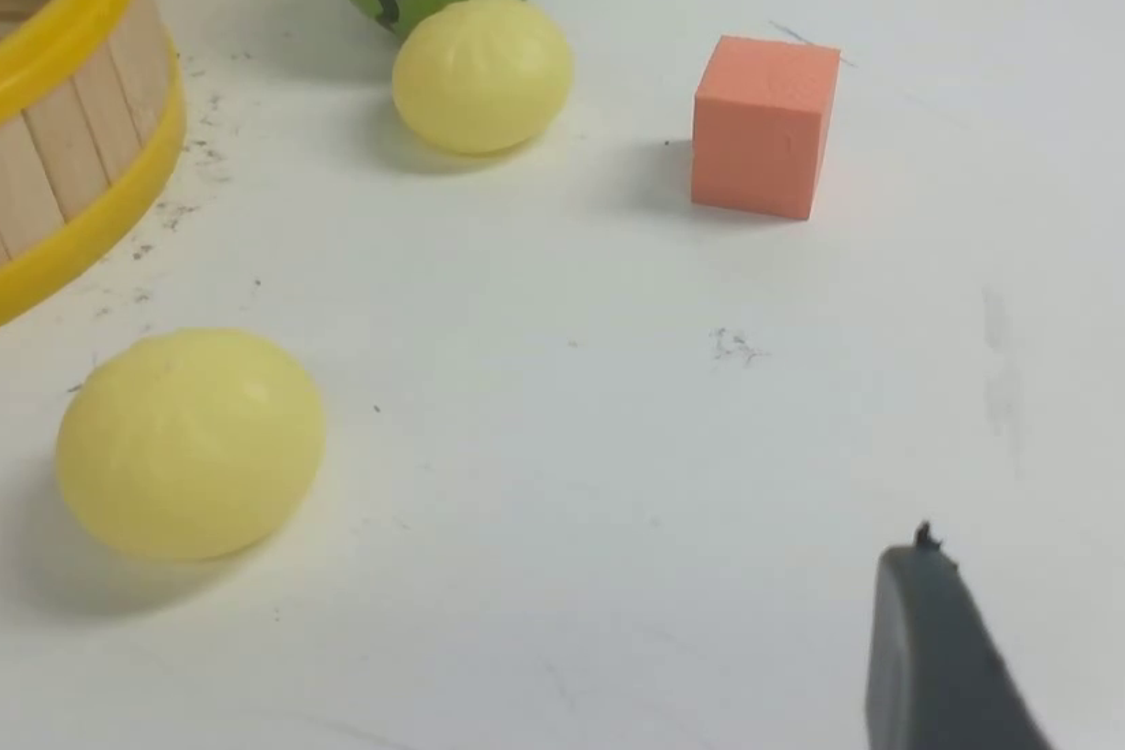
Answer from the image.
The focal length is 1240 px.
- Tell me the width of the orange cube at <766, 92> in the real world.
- 35 mm
